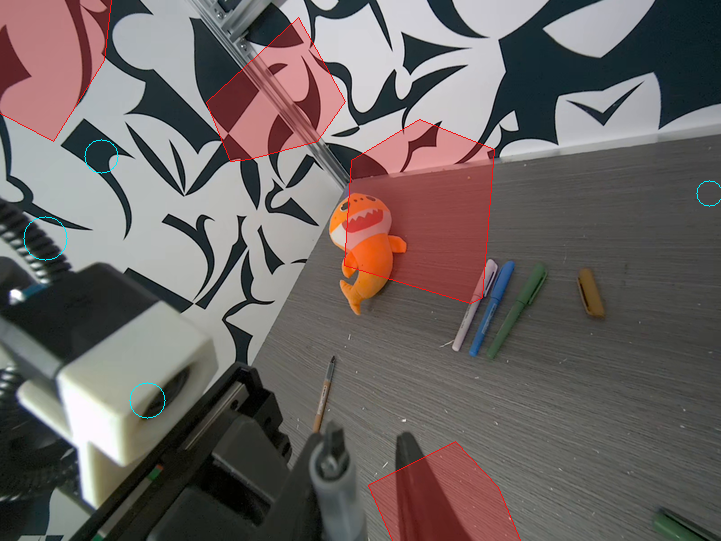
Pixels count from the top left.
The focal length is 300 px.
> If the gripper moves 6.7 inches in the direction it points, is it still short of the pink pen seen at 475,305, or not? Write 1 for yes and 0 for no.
1
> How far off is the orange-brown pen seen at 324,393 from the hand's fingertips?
18 inches
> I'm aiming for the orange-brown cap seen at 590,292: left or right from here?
Right
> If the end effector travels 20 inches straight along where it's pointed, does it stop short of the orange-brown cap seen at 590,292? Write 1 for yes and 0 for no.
0
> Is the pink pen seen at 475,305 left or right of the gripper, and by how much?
7 inches right
